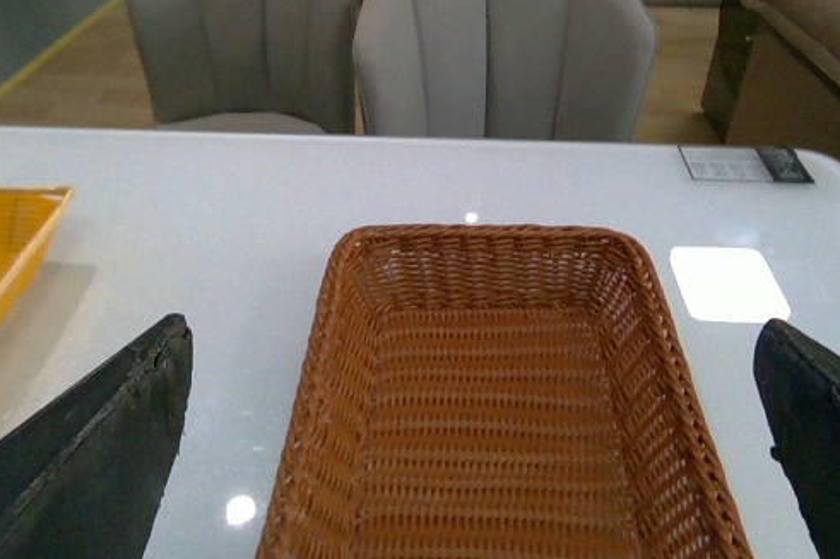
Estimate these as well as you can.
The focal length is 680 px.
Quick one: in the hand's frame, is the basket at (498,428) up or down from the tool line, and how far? The gripper should go 30.8 cm down.
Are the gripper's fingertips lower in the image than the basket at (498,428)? No.
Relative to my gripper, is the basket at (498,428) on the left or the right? Going by the photo, right.
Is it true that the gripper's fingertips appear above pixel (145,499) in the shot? Yes.
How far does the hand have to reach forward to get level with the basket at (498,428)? Around 24.4 cm to go.
